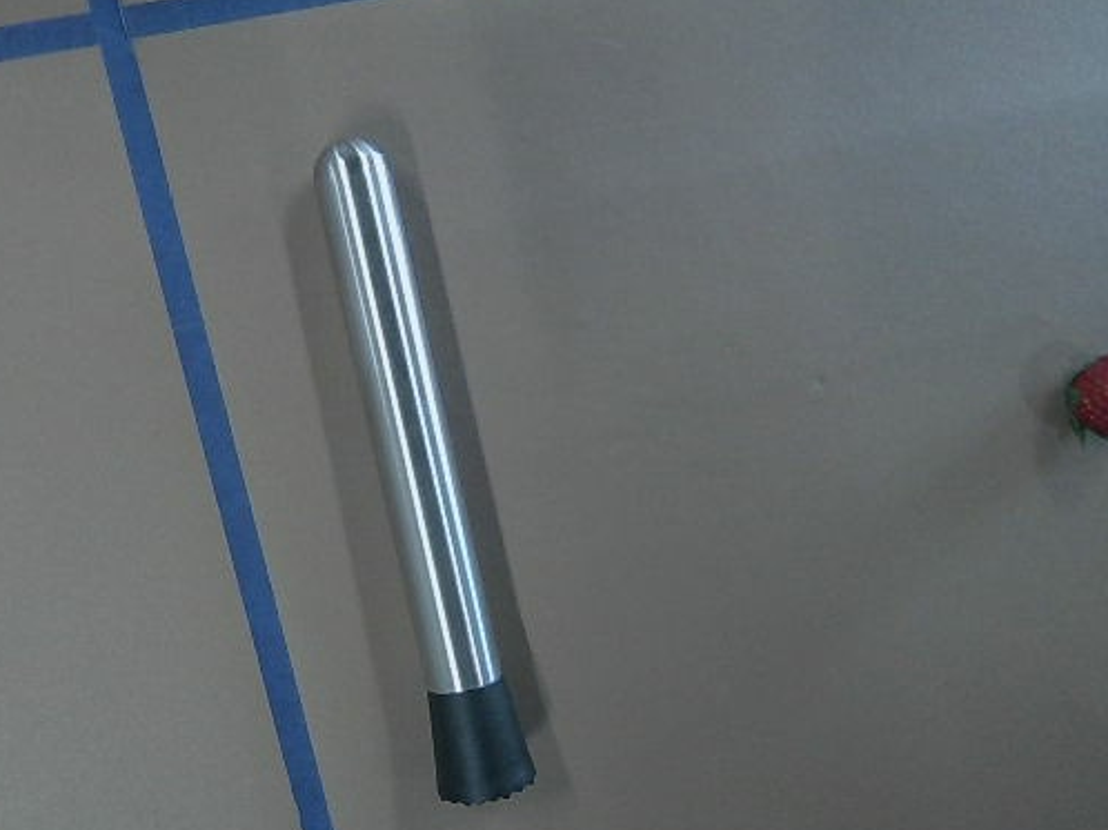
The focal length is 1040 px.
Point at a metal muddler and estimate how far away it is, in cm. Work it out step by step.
Position in the image: (479, 744)
Endpoints: (358, 141), (490, 798)
Size in the image = sqrt((490 - 358)**2 + (798 - 141)**2) = 670 px
Actual size ~ 20.5 cm
Distance from the camera = focal length * actual size / size in the image = 1040 * 20.5 / 670 = 31.8 cm
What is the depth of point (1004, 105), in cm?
37.0
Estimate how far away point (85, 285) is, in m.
0.32
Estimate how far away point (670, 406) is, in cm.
35.3
